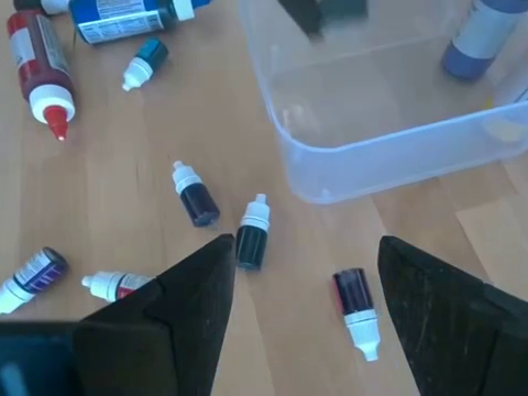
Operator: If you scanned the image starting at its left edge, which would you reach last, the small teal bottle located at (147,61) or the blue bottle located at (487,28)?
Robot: the blue bottle
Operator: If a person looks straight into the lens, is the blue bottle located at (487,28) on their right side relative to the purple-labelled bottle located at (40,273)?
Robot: no
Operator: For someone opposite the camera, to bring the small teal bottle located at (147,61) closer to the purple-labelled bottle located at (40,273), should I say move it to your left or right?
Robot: right
